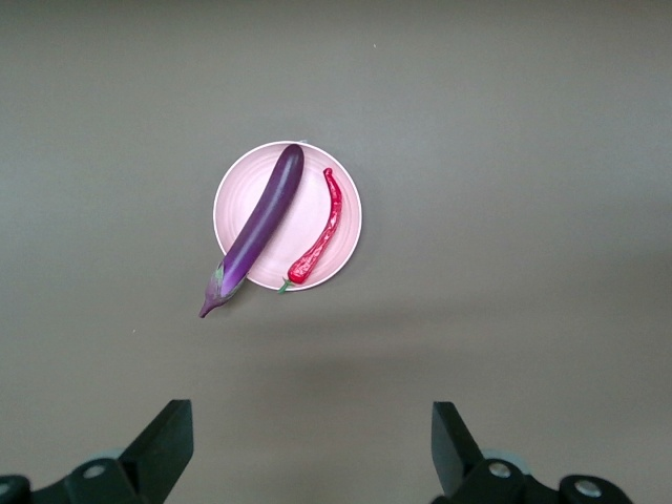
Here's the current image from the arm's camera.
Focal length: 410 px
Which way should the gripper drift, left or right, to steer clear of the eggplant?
right

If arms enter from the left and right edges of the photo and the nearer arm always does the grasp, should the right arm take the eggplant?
no

